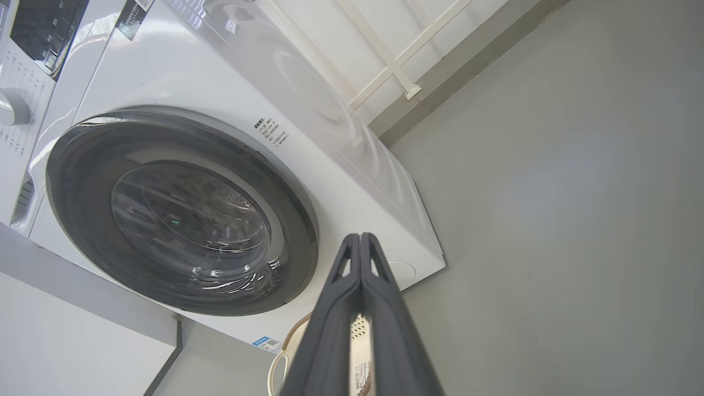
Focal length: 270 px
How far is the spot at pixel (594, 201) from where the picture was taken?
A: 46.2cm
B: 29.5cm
A
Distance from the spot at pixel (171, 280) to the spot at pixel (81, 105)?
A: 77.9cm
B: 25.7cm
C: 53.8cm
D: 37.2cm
D
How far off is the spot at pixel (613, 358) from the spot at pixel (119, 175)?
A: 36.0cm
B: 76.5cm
B
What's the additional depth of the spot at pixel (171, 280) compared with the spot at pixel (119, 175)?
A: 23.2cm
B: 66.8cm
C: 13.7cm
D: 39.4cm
C
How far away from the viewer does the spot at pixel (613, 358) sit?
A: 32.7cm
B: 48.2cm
A
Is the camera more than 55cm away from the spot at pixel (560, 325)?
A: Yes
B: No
B
